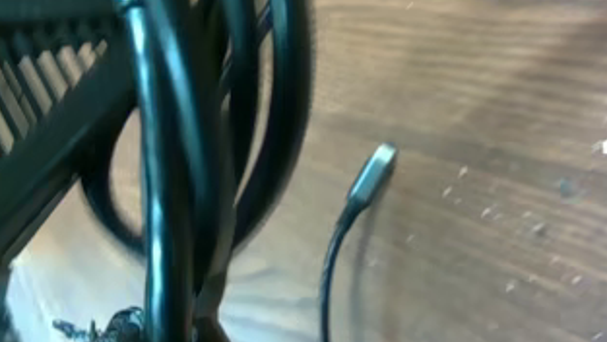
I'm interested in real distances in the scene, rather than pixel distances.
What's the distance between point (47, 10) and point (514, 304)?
19.4 cm
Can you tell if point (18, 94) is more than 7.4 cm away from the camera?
yes
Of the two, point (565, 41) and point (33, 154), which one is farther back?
point (565, 41)
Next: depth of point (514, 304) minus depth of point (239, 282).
-13.8 cm
